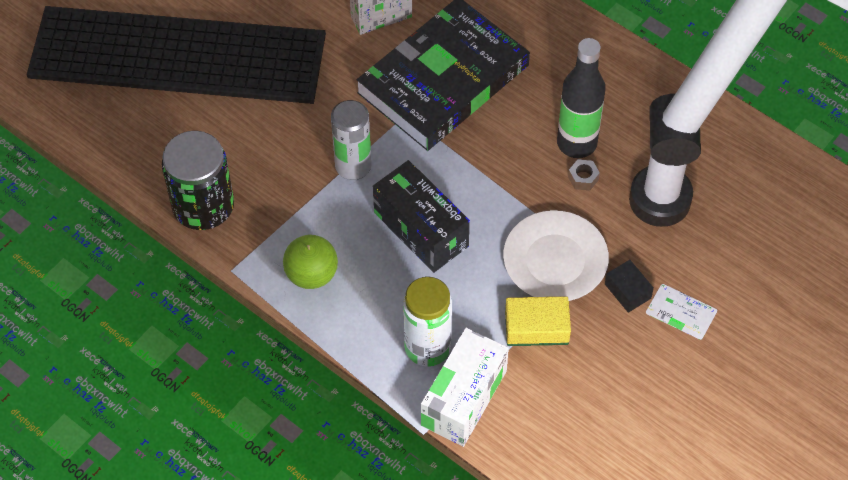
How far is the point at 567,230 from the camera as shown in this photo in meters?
2.51

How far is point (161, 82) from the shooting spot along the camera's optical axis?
2.64 m

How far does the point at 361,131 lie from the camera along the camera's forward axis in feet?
8.09

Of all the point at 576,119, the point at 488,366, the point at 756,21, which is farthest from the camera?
the point at 576,119

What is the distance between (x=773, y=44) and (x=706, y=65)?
145.2 centimetres

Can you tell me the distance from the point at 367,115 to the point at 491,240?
0.25m

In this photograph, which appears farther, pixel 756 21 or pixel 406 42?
pixel 406 42

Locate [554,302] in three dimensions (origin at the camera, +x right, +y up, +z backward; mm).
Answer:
(178, -85, -2420)

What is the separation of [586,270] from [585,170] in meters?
0.17

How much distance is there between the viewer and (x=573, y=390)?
7.870ft

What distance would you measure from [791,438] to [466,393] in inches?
17.39

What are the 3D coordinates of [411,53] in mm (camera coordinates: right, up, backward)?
(-19, 278, -2640)

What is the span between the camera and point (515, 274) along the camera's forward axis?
8.110 ft

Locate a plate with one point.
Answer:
(556, 255)

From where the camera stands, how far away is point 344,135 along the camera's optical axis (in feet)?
8.09

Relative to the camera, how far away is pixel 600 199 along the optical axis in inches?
100.46

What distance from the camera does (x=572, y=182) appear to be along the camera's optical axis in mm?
2559

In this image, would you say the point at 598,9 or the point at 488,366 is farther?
the point at 598,9
